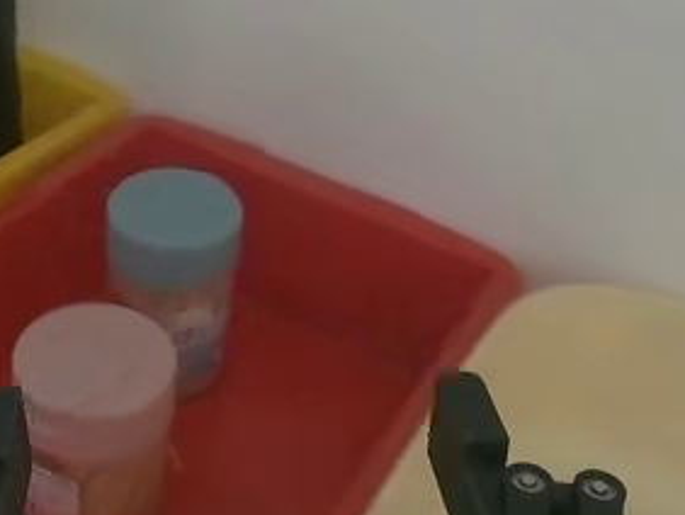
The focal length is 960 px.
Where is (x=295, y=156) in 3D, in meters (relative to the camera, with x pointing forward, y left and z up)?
(0.408, 0.021, 0.043)

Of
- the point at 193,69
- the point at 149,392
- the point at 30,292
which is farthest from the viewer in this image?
the point at 193,69

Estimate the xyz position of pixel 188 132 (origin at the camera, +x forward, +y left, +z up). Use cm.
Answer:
(40.8, 6.7, 5.4)

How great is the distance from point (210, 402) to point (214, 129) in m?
0.122

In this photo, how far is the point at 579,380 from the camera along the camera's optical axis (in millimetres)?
371

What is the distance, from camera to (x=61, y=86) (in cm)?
42.7

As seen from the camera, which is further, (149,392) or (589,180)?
(589,180)

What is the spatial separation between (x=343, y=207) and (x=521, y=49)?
0.090 meters

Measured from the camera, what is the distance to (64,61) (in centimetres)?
44.1

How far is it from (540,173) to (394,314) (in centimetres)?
8.0

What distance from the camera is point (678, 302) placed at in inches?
14.04

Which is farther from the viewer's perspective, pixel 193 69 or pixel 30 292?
pixel 193 69

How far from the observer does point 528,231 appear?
1.242 feet

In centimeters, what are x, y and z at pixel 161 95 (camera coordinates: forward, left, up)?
(42.6, 8.2, 7.4)

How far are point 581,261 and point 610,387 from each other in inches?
1.87

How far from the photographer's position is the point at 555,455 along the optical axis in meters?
0.381

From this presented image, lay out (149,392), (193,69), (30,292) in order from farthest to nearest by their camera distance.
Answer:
(193,69) > (30,292) > (149,392)

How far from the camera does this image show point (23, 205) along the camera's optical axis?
35.2cm

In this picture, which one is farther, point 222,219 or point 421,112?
point 421,112

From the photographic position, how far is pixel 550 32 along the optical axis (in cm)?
33.6

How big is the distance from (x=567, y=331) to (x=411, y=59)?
114 millimetres

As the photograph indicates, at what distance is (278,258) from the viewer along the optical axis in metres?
0.409

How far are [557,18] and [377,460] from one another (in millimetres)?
159
